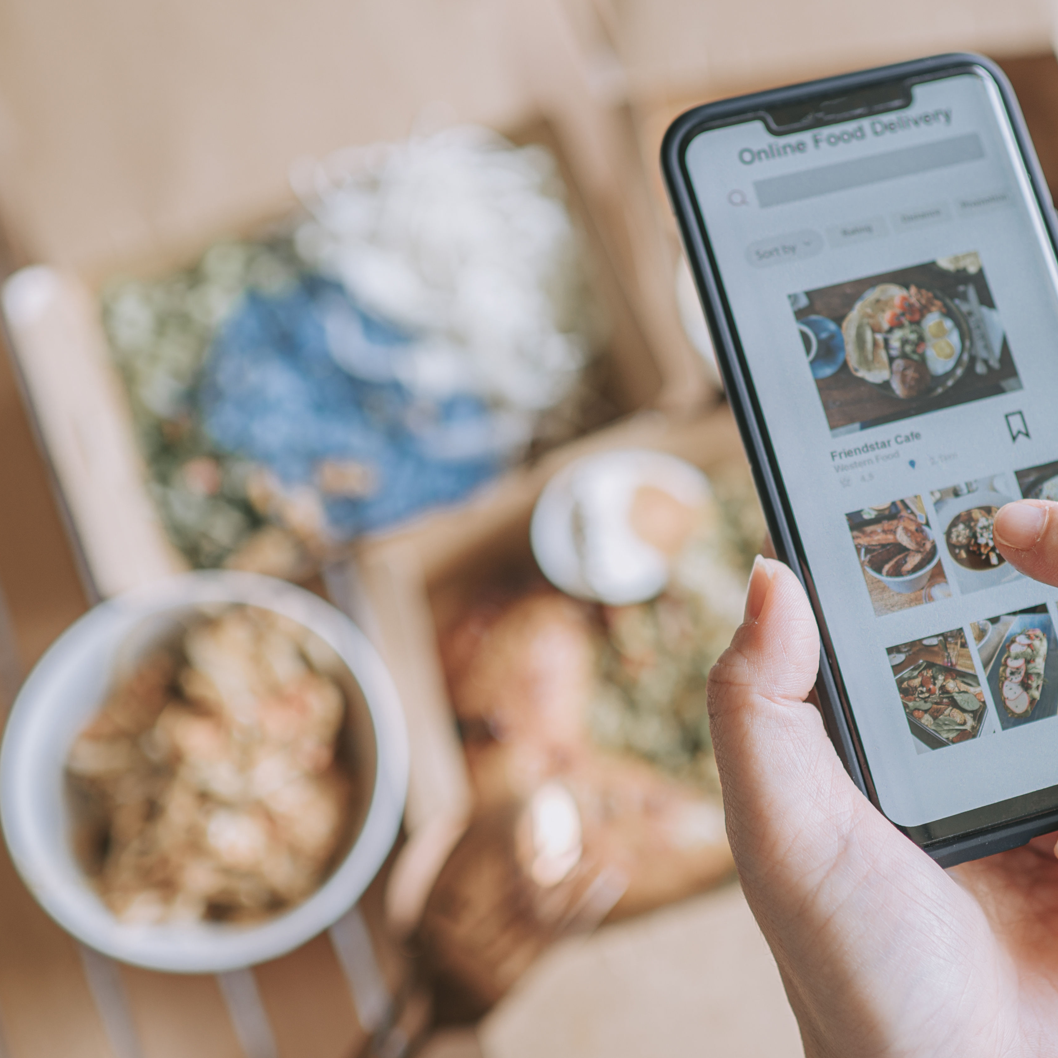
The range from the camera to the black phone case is 237 millimetres.
